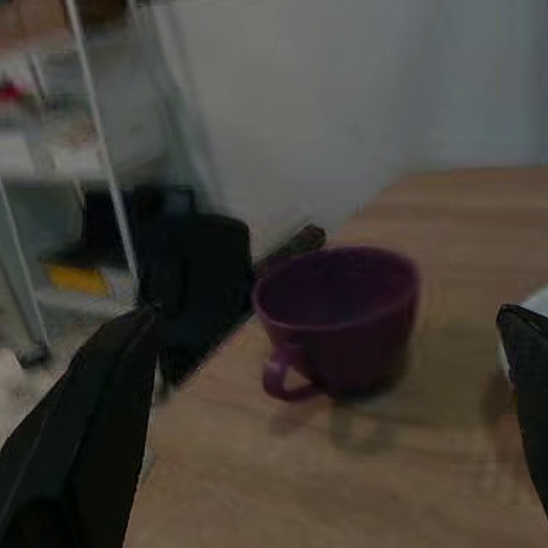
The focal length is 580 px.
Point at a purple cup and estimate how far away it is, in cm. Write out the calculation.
Pixel: (345, 330)
Edge pixels: (266, 328), (414, 316)
Apparent size = sqrt((414 - 266)^2 + (328 - 316)^2) = 148 px
Actual size: about 7.5 cm
Depth = focal length * actual size / apparent size = 580 * 7.5 / 148 = 29.4 cm
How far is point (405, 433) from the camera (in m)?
0.273
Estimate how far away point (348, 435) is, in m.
0.279
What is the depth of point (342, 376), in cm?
30.1
